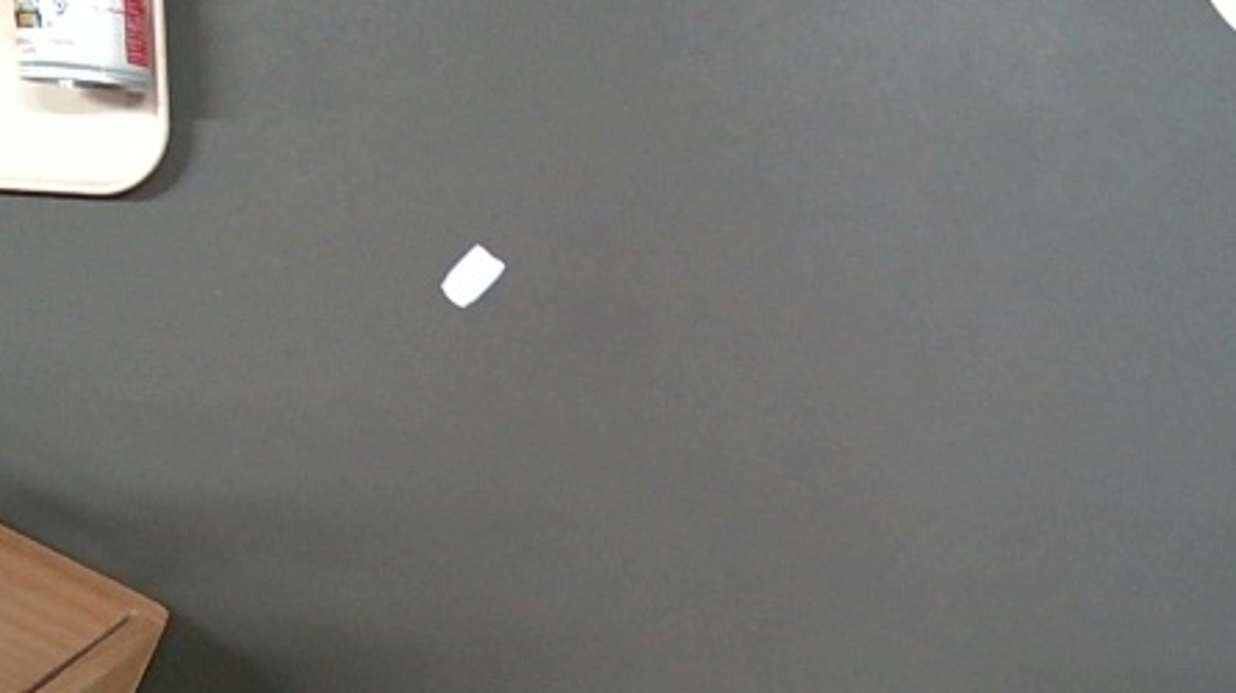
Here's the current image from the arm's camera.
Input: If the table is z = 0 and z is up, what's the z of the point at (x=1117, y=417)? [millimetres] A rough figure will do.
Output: approx. 0 mm
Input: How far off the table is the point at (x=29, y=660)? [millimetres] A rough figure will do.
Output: approx. 99 mm
